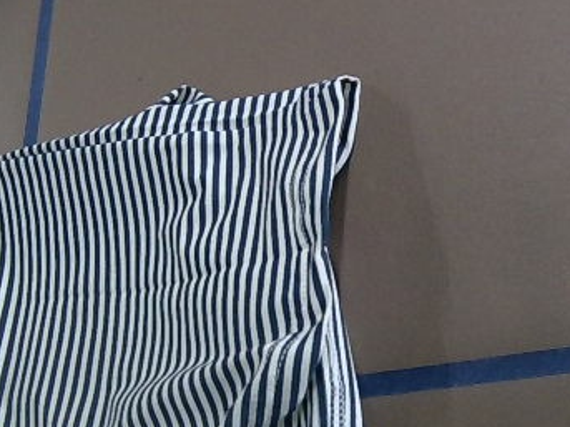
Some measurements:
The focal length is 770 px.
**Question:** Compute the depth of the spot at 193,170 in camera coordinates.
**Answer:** 38.0 cm.

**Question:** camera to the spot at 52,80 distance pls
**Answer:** 47.5 cm.

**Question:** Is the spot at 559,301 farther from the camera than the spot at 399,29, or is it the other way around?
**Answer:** The spot at 399,29.

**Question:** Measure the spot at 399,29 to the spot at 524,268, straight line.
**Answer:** 13.9 cm.

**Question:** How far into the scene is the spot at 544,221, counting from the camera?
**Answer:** 30.2 cm.

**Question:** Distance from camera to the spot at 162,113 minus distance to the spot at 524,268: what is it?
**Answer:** 10.2 cm.

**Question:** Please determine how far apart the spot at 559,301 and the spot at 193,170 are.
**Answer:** 18.4 cm.

